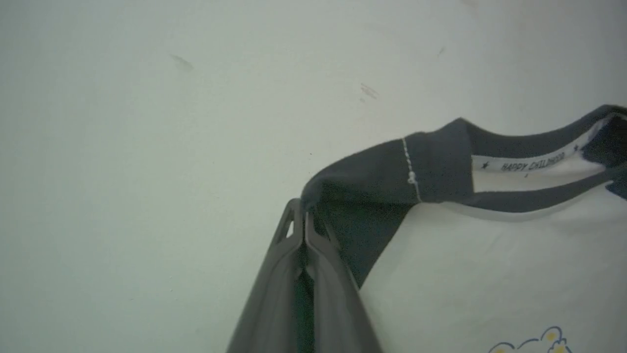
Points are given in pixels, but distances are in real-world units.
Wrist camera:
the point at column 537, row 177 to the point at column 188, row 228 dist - 20.7 centimetres
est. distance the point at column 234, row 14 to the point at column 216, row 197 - 11.7 centimetres
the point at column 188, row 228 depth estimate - 13.2 centimetres
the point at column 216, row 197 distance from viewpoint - 13.3 centimetres
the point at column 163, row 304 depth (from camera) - 13.5 centimetres
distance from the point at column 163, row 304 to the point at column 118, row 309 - 3.0 centimetres
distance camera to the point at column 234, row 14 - 15.0 centimetres
